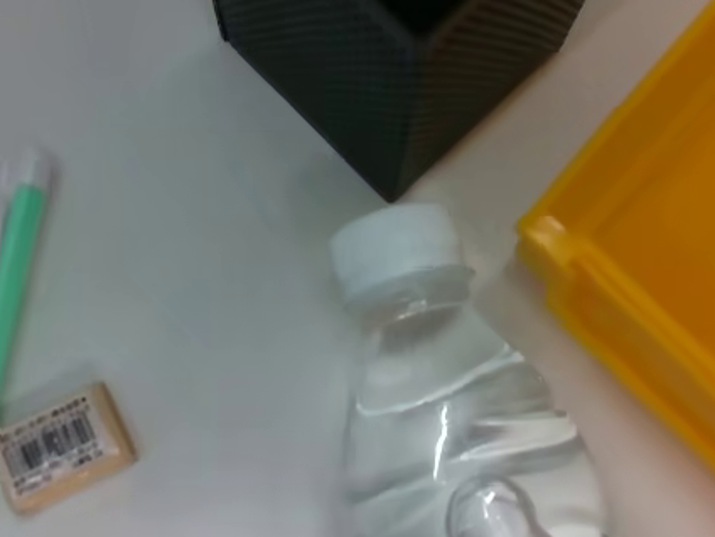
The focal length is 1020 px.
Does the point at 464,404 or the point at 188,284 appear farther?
the point at 188,284

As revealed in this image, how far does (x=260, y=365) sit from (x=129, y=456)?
0.041m

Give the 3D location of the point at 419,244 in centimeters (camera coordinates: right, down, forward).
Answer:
(1.4, -0.6, 23.6)

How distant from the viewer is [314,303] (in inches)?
10.87

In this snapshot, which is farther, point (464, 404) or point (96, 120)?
point (96, 120)

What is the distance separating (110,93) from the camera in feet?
0.946

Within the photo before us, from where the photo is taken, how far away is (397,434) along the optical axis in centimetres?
23.7

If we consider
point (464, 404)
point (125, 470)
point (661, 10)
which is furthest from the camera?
point (661, 10)

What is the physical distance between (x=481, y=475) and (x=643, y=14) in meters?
0.150

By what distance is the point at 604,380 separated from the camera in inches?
10.74

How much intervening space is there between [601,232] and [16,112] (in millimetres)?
166

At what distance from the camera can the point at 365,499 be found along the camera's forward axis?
24.1 centimetres

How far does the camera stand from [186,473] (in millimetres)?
265

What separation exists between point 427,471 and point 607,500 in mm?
60

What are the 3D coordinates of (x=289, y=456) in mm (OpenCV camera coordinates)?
(-18, 49, 266)

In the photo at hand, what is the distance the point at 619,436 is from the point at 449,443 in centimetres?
6.1

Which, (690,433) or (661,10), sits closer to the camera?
(690,433)

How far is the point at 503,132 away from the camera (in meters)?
0.289

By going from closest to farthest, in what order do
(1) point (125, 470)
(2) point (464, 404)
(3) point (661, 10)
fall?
(2) point (464, 404)
(1) point (125, 470)
(3) point (661, 10)

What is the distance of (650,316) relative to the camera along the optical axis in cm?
20.5

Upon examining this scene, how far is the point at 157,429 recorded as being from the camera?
26.7cm

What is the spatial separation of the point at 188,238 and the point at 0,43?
0.080 m

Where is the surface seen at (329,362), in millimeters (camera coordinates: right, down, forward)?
(-7, 25, 272)
